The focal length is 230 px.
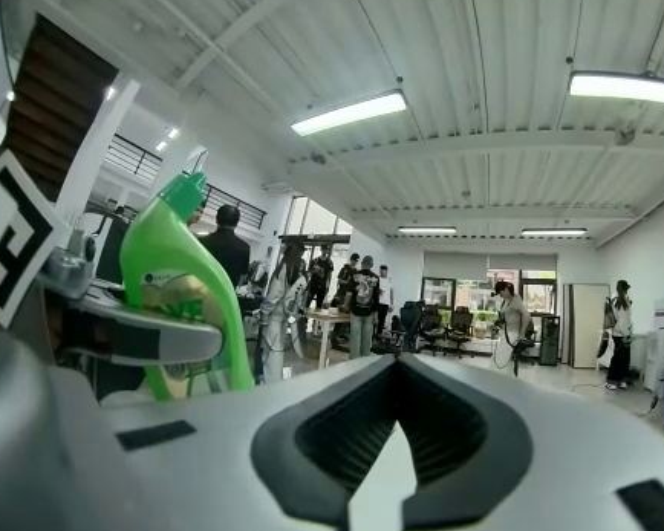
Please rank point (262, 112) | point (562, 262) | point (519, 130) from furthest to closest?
point (562, 262) > point (262, 112) > point (519, 130)

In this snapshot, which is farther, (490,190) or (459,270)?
(459,270)

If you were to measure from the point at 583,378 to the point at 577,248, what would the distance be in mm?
2753

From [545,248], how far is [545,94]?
12.877 ft

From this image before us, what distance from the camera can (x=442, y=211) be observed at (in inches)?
152.19

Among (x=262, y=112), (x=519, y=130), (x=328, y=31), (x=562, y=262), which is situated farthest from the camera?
(x=562, y=262)

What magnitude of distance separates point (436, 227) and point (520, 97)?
3015 mm

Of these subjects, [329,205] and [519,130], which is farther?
[329,205]

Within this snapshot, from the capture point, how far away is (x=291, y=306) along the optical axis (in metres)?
2.365

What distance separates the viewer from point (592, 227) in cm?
259.7

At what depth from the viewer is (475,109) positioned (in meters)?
1.615

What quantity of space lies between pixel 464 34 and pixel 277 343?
10.186 ft

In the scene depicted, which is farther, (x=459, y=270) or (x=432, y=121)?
(x=459, y=270)

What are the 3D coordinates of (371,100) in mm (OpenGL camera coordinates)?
(253, 1335, -1588)

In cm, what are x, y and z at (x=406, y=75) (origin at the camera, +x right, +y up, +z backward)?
(55.4, 164.9, -154.8)

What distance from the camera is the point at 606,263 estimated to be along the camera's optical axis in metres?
2.663

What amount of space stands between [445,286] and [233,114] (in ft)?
16.768

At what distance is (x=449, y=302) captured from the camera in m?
4.765

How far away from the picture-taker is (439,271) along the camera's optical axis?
4939 mm

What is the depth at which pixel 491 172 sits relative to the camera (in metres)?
2.428

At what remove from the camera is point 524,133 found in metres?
1.569

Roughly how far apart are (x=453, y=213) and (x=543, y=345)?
137.28 inches

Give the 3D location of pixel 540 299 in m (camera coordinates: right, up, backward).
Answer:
(4.341, -0.851, -3.629)
